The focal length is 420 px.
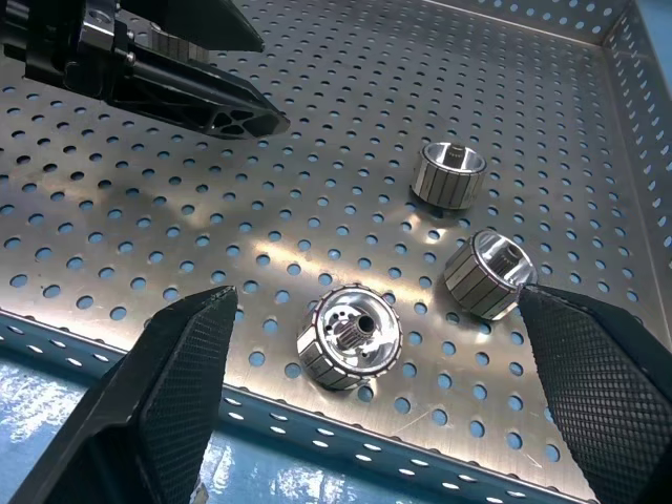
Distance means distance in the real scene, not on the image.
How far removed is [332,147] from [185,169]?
8.6 centimetres

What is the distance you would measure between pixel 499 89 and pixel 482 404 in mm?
253

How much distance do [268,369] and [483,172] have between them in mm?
146

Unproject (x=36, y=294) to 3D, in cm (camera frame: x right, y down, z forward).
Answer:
(-11.9, 1.8, 16.8)

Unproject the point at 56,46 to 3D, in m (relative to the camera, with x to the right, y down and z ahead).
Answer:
(-0.093, -0.070, 0.141)

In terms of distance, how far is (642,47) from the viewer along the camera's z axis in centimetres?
31.6

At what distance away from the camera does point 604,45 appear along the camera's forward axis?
1.257ft

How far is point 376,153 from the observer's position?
252mm

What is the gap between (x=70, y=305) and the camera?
167 mm

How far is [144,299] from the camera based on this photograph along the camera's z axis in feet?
0.567

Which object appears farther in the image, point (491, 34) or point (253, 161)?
point (491, 34)

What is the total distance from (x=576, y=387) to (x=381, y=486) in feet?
0.307

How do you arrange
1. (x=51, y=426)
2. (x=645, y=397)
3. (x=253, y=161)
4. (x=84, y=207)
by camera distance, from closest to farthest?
(x=645, y=397) → (x=51, y=426) → (x=84, y=207) → (x=253, y=161)

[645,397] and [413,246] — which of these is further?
[413,246]

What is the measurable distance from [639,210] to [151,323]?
0.953 feet

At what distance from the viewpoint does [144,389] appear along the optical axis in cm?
6.2

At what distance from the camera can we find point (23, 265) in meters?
0.175

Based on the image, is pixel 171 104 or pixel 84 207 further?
pixel 84 207

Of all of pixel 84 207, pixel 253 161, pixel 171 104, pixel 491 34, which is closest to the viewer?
pixel 171 104

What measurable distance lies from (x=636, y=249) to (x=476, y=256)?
0.408 ft

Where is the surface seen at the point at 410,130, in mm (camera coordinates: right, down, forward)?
(54, -79, 271)

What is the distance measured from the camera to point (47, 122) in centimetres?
22.9

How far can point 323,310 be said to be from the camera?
15.3 centimetres
